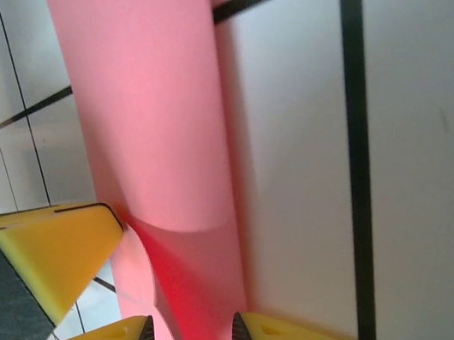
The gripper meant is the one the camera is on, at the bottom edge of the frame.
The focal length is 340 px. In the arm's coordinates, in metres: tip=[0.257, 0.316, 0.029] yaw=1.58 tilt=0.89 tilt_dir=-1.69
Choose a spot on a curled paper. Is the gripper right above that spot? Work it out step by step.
Curled paper: pixel (152, 126)
Where the gripper would land: (228, 311)
Error right in the image ≈ -0.029 m
Error up in the image ≈ 0.052 m
Image right, in the arm's axes = (cos(yaw), sin(yaw)) = (cos(1.58), sin(1.58)) = (-0.009, 1.000)
Image up, in the arm's axes = (-sin(yaw), cos(yaw)) = (-1.000, -0.009)
Move = error right · image right + error up · image up = -0.029 · (-0.009, 1.000) + 0.052 · (-1.000, -0.009) = (-0.052, -0.029) m
Goal = tip + move = (0.257, 0.316) + (-0.052, -0.029) = (0.205, 0.287) m
Distance to move = √((-0.052)² + (-0.029)²) = 0.060 m
Lined up (within 0.02 m)? 0.060 ≥ 0.02, so no
